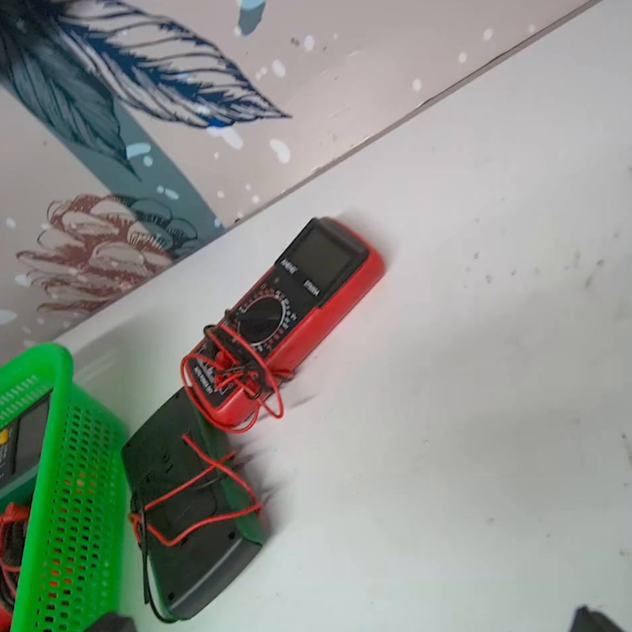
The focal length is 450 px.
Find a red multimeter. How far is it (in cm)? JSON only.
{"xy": [271, 327], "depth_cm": 37.5}
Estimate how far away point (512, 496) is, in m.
0.266
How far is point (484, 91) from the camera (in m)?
0.428
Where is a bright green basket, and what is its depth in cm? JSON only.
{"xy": [71, 578], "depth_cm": 32.0}
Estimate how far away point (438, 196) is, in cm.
39.8
